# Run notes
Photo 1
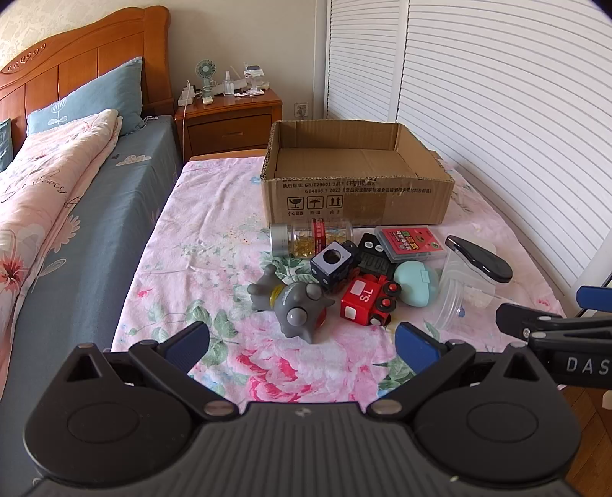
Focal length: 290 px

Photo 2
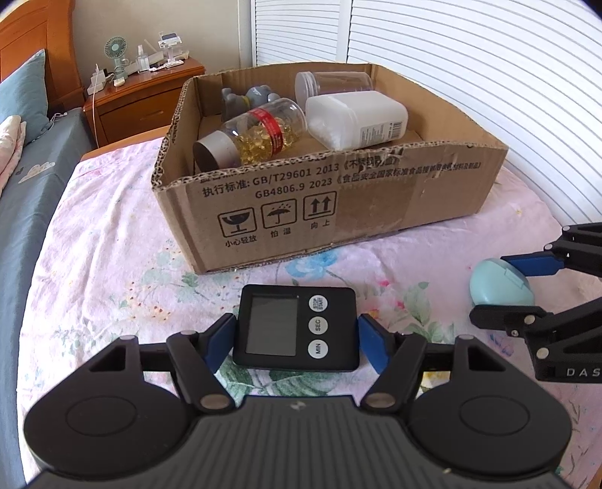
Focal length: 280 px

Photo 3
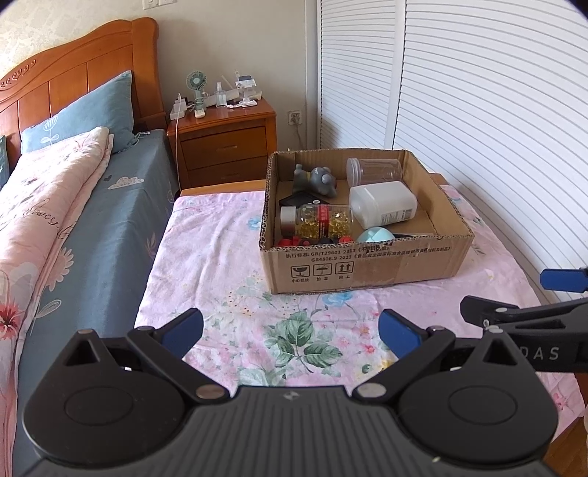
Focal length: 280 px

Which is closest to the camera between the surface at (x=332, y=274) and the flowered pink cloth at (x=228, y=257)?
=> the surface at (x=332, y=274)
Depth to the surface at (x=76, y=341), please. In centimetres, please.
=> 6.8 centimeters
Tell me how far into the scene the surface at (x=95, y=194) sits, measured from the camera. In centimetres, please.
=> 70.6 centimeters
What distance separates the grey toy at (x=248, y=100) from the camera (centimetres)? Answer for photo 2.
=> 26.9 centimeters
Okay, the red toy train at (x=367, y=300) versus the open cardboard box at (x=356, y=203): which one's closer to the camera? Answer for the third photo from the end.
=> the red toy train
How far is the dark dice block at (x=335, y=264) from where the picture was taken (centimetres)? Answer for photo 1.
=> 26.9 centimeters
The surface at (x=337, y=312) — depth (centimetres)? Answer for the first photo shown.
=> 28.5 centimeters
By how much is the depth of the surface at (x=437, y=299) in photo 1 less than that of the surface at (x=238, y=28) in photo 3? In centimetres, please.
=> 76.1 centimeters
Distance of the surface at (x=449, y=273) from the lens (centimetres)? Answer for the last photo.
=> 31.5 centimeters
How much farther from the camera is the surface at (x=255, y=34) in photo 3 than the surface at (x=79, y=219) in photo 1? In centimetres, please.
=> 55.1 centimeters
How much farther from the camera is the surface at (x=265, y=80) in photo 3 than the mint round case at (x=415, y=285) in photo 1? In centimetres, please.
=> 101.6 centimeters
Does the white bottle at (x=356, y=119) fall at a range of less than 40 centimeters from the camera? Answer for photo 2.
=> yes
